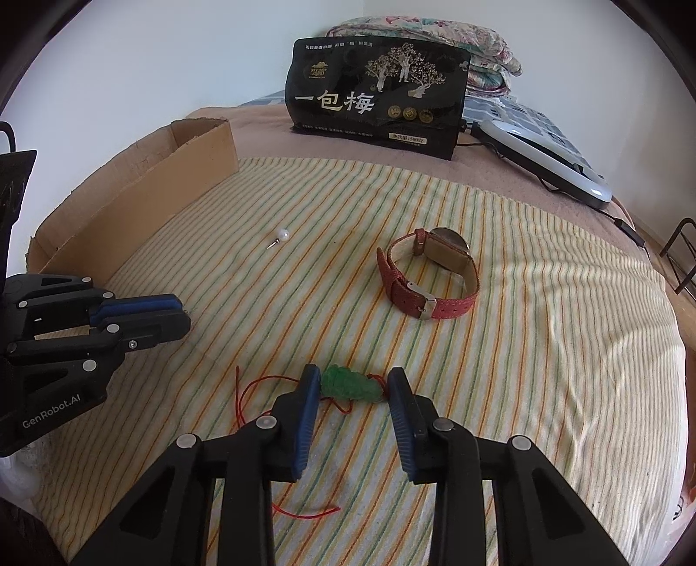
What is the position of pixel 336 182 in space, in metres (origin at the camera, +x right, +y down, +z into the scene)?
(-0.013, -0.111, 0.228)

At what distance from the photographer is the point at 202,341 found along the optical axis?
13.7cm

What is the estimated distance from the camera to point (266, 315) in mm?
147

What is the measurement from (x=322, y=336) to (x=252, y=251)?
0.085 meters

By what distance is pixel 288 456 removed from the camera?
0.204 ft

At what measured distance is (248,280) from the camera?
0.533 ft

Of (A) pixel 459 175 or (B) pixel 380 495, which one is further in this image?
(A) pixel 459 175

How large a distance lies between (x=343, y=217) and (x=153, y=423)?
0.622ft

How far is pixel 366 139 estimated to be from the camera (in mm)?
295

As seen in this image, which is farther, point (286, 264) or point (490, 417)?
point (286, 264)

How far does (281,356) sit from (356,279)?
0.064 meters

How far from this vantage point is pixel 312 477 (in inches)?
3.94

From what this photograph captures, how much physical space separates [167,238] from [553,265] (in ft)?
1.075

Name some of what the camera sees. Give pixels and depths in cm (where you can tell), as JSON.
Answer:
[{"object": "green jade pendant", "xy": [350, 383], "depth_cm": 12.1}, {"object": "red-strapped watch", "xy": [429, 274], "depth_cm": 16.4}, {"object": "red cord", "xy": [240, 398]}]

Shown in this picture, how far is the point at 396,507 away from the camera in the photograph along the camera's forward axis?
91 mm

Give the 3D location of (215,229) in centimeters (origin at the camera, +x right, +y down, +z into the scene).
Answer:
(-10.9, -6.0, 19.3)

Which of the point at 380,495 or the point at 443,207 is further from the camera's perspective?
the point at 443,207

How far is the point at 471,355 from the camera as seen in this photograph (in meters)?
0.131
